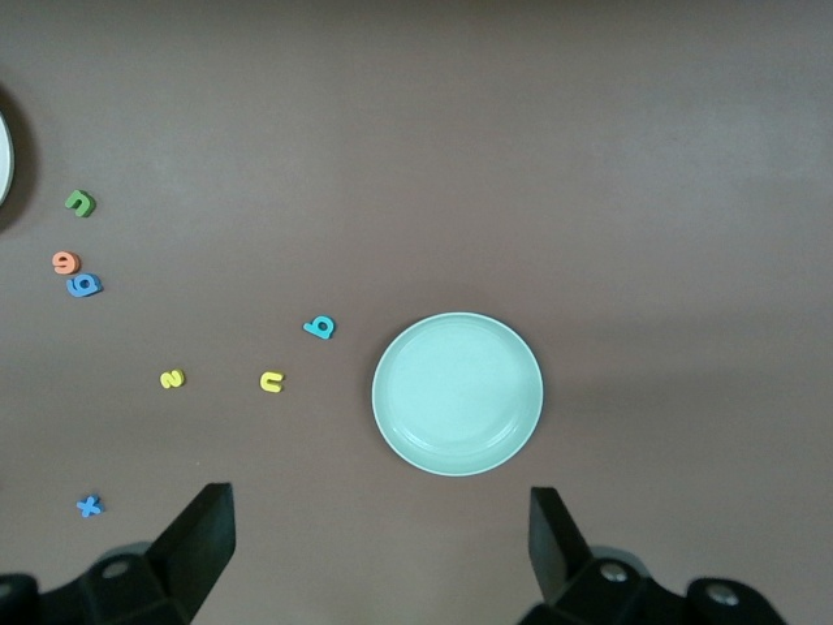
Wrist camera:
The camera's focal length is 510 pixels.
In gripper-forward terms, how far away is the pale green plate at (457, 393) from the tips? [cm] ~43.4 cm
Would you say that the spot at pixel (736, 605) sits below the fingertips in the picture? yes
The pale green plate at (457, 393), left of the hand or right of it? right
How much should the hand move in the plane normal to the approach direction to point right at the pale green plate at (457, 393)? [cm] right by 6.0 cm; down by 8.6 cm
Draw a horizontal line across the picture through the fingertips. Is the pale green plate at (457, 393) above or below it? above
